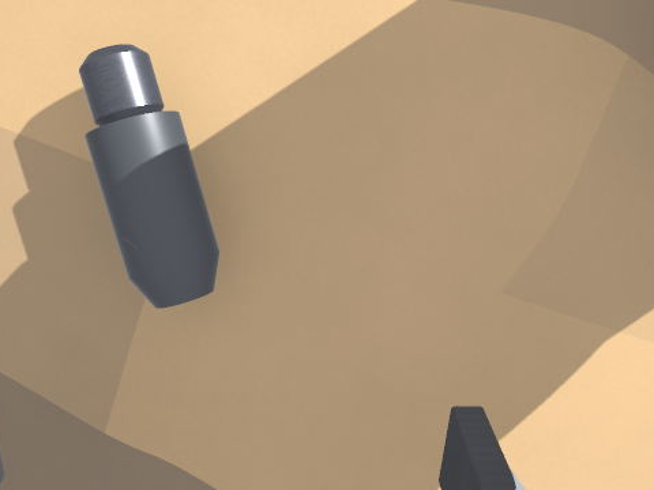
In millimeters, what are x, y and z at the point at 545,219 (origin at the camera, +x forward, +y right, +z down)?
(128, 44, -5)

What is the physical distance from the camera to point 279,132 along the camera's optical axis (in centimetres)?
12.5

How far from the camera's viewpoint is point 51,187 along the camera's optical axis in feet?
0.410

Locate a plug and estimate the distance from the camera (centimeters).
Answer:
(147, 178), 10.7 centimeters

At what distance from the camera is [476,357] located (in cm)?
13.1

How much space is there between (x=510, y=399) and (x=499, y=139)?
5.4 cm

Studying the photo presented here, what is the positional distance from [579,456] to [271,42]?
0.353ft

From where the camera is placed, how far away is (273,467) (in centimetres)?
13.2

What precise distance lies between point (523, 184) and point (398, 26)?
1.60 inches

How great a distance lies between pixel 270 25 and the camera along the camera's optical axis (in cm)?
12.3

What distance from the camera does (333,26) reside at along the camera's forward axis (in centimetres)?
12.3

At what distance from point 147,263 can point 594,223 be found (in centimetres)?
8.9

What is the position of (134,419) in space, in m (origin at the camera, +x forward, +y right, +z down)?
(0.131, -0.042, 0.038)

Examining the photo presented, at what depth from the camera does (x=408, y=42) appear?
0.407ft

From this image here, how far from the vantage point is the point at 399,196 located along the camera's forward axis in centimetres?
12.7
